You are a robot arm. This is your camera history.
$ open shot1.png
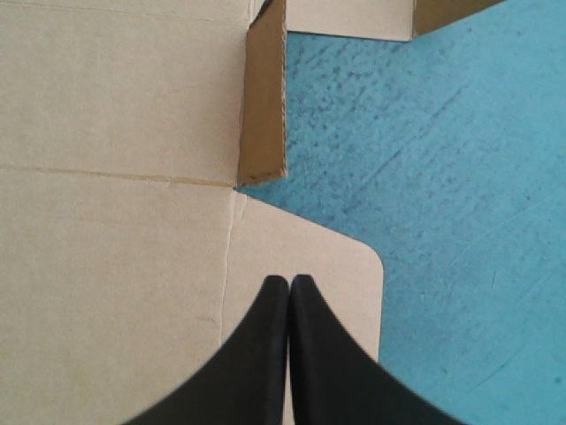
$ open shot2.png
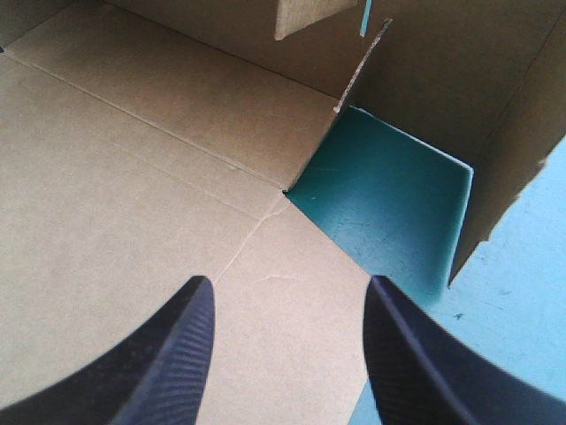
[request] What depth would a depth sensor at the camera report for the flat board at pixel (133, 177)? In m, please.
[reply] ~0.301 m
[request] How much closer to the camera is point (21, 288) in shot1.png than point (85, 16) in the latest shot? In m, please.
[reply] 0.126 m
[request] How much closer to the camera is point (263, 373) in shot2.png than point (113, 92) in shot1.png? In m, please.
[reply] 0.036 m
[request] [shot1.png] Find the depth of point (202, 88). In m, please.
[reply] ~0.272 m
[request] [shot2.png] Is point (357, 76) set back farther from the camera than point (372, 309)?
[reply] Yes
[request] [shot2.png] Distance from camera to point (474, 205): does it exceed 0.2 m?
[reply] Yes
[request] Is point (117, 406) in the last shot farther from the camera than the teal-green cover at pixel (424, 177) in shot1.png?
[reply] No
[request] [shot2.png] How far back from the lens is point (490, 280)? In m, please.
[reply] ~0.267 m
